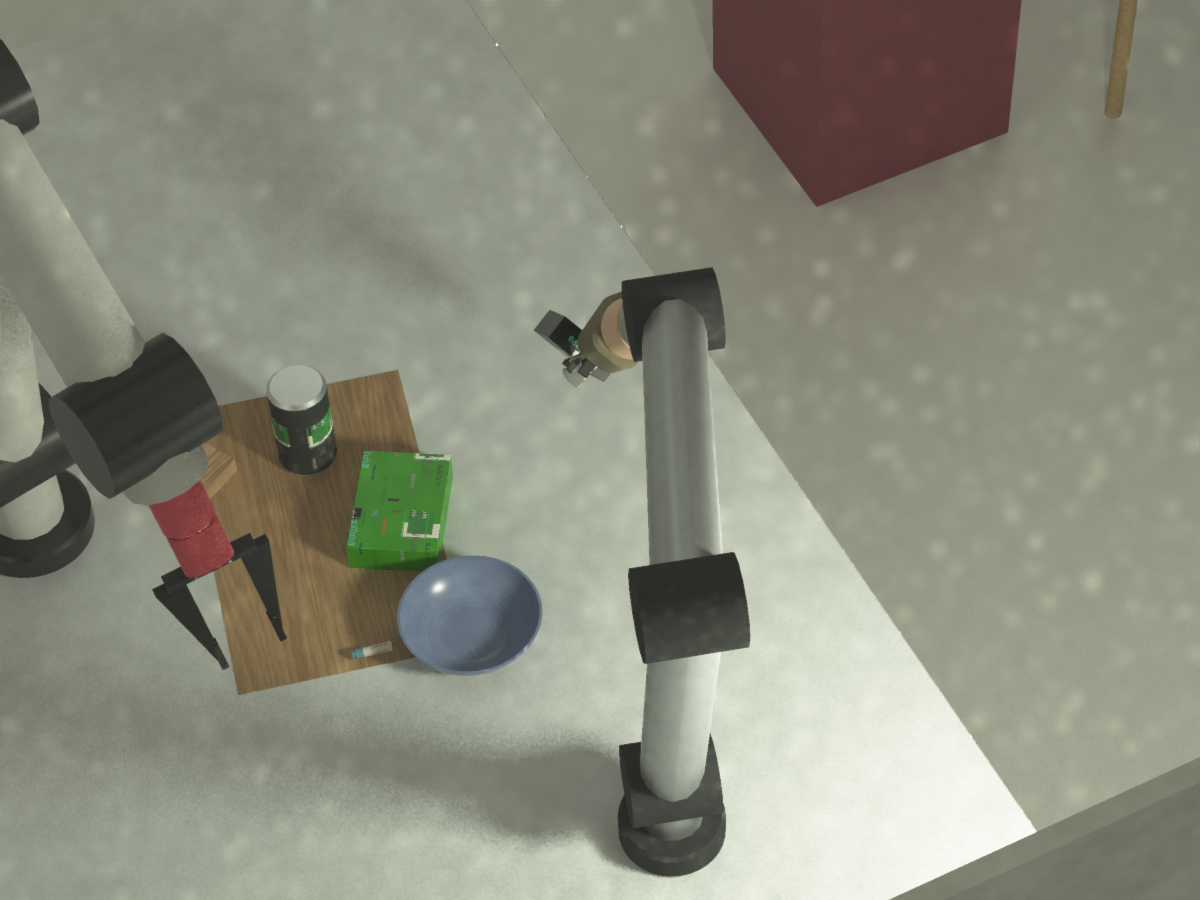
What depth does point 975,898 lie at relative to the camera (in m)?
2.363

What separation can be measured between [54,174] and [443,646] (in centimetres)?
87.6

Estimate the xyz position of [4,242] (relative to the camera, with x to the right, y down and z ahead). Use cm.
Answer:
(-52.6, -18.3, 266.7)

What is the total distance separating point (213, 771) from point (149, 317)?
645 mm

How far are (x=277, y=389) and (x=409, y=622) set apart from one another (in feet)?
0.993

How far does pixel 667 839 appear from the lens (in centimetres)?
303.3

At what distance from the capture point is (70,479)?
3.351 meters

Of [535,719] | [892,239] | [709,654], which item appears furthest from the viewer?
[892,239]

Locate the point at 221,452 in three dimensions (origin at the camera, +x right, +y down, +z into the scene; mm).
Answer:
(-424, 3, 3384)

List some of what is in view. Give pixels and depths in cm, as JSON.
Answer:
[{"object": "battery", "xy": [372, 650], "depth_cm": 322.3}, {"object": "bowl", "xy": [469, 615], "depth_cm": 325.4}]

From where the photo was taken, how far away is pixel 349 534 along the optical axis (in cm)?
328.6

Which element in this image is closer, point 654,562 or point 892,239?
point 654,562

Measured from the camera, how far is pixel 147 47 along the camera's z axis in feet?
12.572

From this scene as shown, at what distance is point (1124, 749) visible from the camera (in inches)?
162.29

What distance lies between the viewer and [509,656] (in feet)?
10.522

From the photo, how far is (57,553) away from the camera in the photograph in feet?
10.801

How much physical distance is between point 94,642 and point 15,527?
0.512 feet

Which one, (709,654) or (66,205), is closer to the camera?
(709,654)
